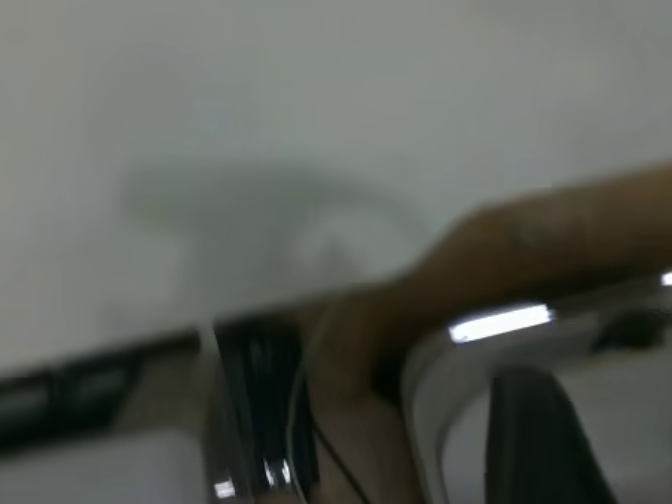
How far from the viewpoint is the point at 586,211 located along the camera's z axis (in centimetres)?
136.4

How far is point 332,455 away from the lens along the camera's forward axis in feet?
4.45

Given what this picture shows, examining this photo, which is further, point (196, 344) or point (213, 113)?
point (196, 344)

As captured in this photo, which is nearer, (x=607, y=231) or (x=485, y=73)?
(x=485, y=73)

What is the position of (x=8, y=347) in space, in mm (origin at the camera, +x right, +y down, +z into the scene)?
(-168, 49, 470)

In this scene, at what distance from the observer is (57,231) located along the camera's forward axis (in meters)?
0.47

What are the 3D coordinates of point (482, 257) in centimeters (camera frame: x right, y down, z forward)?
(21.8, 0.9, 135.9)

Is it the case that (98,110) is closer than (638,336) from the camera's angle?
Yes

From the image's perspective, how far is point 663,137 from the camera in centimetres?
48.3

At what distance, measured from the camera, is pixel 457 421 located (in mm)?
836

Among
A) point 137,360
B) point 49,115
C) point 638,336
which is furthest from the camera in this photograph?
point 137,360

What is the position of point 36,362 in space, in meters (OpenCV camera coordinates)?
(-0.154, 0.057, 0.472)

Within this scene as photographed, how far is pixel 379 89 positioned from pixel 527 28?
0.08 m

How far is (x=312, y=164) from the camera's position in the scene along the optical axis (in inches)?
18.58

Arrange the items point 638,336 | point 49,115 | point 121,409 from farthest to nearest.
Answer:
1. point 121,409
2. point 638,336
3. point 49,115

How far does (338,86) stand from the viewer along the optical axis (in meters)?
0.47

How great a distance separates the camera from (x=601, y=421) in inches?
31.36

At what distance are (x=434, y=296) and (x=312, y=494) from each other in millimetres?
343

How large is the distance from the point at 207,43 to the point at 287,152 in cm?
6.9

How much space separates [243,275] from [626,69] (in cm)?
22.8

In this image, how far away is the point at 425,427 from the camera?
3.002ft

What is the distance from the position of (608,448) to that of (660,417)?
0.05 meters
